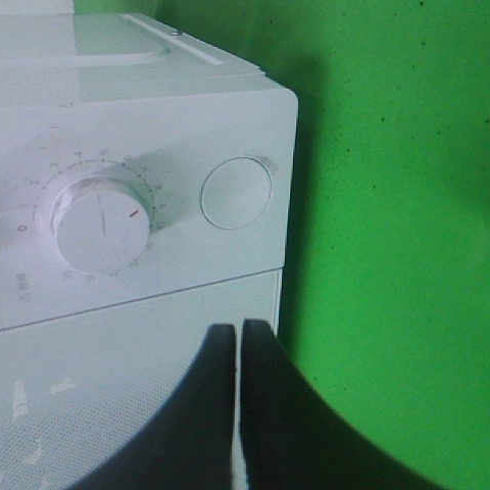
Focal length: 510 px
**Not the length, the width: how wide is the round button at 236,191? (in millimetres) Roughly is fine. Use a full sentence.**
The span of the round button at 236,191 from edge to edge is 36 millimeters.

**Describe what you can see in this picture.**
A white device with a control panel and a finely dotted lower section lies on the left, next to a plain green surface. The panel has a raised dial with markings around it and a flat circle beside it. Dark gripper fingers reach in from the bottom of the view.

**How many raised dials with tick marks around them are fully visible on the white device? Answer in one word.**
One

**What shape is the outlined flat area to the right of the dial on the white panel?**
A circle

